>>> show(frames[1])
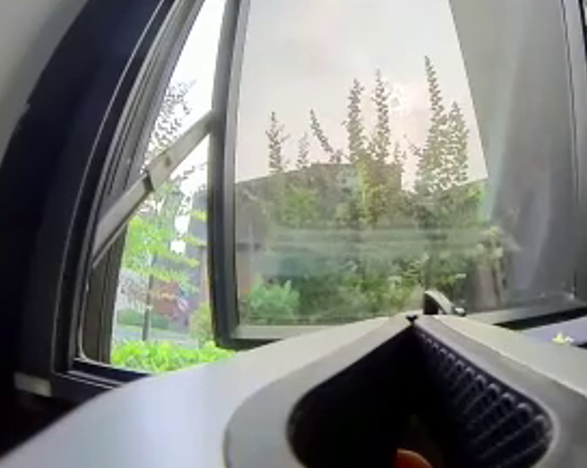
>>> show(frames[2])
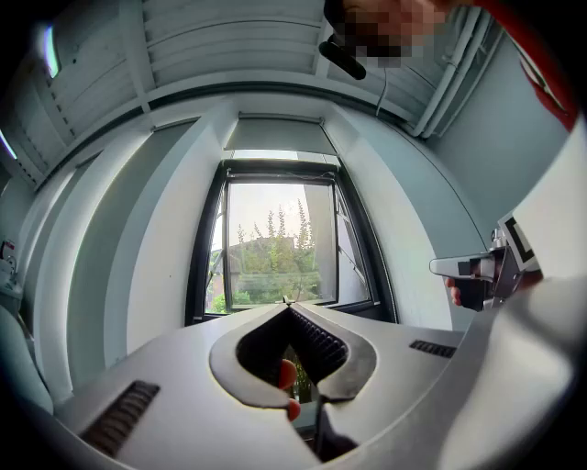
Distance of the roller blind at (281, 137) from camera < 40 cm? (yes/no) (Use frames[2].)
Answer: No
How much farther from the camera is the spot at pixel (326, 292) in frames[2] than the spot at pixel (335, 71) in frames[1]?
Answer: 34.6 cm
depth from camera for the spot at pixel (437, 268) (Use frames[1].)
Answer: 53.8 cm
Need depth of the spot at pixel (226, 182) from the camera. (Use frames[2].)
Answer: 76.6 cm
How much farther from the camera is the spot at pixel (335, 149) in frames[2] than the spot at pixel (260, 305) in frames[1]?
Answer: 28.2 cm
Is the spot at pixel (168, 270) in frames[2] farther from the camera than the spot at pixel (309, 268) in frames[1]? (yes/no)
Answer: No
